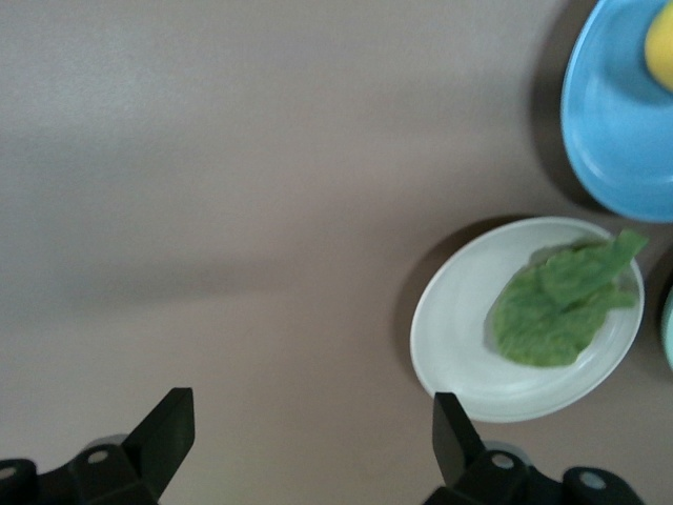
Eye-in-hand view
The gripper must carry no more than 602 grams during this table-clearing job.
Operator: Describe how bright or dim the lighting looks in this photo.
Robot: The lighting is fairly dim and soft, with dark shadows beside the dishes.
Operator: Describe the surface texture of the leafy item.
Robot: It looks wrinkled and slightly bumpy, with uneven, folded edges.
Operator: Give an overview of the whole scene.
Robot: A plain greyish-beige surface holds a white plate with a green leaf on it, and a blue dish with a yellow item is partly visible at the top right. A sliver of a pale green dish shows at the right edge. Two black gripper fingers reach in from the bottom.
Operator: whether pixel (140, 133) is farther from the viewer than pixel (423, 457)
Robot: No
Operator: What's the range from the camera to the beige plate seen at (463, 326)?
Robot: 36 centimetres
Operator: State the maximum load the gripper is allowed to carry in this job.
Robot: The gripper may carry at most 602 grams.
